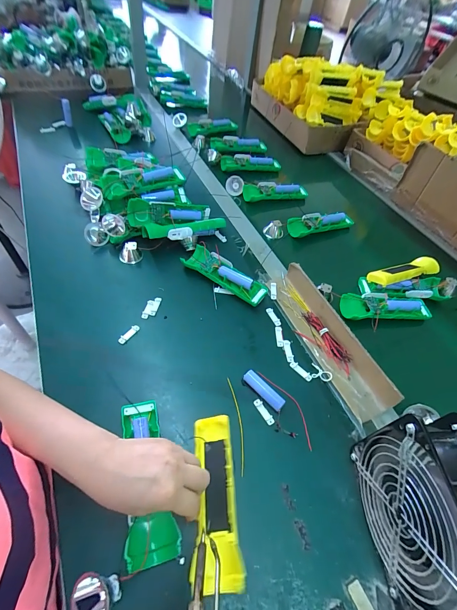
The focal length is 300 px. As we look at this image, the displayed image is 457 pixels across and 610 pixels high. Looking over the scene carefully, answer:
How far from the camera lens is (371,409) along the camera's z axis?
16.77 inches

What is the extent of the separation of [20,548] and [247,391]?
11.07 inches

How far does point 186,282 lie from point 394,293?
39.8 cm

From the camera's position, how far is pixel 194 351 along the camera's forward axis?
1.538ft

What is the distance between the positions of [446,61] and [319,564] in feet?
7.954

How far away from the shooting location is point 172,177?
0.637 metres

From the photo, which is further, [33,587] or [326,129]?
[326,129]

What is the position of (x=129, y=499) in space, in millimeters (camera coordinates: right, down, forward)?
(-87, 171, 262)

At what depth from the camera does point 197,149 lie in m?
0.917

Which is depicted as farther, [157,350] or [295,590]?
[157,350]

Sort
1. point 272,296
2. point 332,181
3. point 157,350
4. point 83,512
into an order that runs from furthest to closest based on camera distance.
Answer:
point 332,181 > point 272,296 > point 157,350 > point 83,512

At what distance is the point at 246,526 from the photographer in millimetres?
333

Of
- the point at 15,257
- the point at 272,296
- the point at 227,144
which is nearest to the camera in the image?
the point at 272,296

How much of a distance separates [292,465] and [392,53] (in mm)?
1882

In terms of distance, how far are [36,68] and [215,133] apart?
700 millimetres

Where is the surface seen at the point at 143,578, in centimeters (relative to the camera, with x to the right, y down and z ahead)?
(-8.4, 27.1, 29.6)

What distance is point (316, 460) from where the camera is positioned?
380 mm

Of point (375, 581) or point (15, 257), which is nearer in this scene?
point (375, 581)

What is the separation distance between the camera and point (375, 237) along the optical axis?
88.1cm

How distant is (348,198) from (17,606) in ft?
3.596

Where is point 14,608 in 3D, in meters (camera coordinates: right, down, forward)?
(-0.147, 0.209, 0.206)

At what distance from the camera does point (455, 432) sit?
0.935 ft

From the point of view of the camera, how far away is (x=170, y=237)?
1.882 ft
